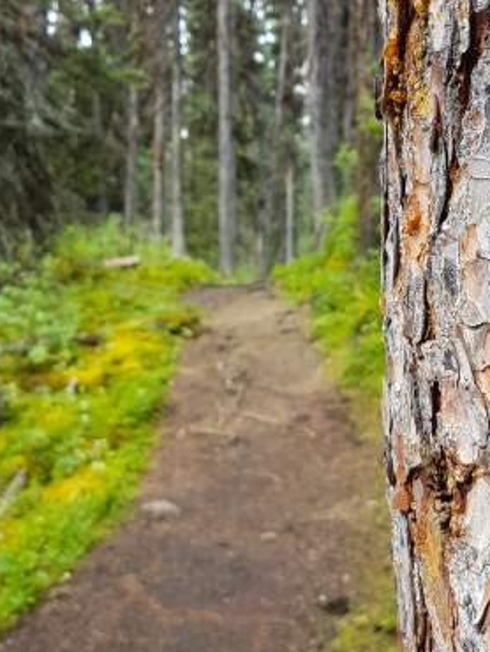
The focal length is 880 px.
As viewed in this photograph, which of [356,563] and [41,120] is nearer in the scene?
[356,563]

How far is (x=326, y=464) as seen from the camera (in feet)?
26.1

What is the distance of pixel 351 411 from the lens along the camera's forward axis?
28.9 ft

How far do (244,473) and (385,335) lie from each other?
267 inches

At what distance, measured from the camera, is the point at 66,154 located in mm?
15711

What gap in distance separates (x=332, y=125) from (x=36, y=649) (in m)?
16.0

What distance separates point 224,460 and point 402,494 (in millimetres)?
7044

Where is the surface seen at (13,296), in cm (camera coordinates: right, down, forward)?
(-329, -42, 1260)

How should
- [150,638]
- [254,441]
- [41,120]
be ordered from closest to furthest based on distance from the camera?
[150,638], [254,441], [41,120]

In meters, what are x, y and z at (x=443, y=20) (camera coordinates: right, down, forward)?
(0.24, -0.37, 1.04)

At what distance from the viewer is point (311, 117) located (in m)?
18.1

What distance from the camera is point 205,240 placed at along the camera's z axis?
32.0 meters

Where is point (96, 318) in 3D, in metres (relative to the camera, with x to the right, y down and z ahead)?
(-2.07, -0.11, 12.31)

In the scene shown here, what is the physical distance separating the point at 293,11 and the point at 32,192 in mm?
12302

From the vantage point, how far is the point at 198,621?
5787 millimetres

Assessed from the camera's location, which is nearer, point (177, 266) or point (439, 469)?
point (439, 469)

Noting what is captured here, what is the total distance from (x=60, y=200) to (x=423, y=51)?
14818mm

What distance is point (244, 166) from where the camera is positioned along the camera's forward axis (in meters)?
26.9

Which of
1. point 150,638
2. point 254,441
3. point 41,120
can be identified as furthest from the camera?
point 41,120

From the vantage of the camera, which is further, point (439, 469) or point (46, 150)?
point (46, 150)

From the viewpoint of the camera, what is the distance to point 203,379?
33.3ft

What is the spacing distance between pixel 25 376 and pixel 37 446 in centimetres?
221

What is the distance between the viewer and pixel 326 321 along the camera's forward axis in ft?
35.8
